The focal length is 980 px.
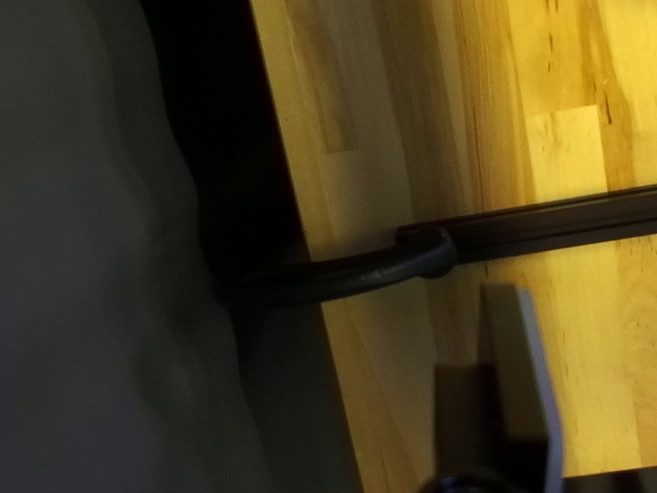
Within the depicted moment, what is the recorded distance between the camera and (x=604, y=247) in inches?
18.94

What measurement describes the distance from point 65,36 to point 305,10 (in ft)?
0.417

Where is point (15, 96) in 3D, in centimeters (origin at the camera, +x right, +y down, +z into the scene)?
(-14.0, -6.7, 45.9)

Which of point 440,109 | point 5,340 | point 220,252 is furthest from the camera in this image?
point 220,252

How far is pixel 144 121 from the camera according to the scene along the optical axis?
1.899 ft

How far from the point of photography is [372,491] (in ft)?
1.769

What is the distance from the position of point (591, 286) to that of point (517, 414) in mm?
394

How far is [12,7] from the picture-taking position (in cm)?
47.1

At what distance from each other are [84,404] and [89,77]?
0.175m

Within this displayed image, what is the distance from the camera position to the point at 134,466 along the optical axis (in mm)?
495

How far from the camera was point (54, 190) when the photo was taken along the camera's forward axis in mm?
475

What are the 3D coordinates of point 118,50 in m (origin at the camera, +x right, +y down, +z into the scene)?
(-0.116, -0.108, 0.565)

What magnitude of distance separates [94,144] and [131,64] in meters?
0.077

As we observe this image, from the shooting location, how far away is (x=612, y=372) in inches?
19.63

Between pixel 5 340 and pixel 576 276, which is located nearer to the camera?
pixel 5 340

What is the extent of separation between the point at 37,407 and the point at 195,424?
0.156 meters

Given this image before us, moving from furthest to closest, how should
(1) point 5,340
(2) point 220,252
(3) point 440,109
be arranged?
(2) point 220,252 > (3) point 440,109 > (1) point 5,340

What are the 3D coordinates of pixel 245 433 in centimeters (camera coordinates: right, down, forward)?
(-5.3, 12.2, 63.0)

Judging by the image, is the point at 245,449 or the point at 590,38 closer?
the point at 590,38

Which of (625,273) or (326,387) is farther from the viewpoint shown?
(326,387)

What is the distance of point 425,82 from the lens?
0.475m

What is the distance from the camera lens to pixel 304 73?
482 mm

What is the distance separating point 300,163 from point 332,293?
6.9 centimetres
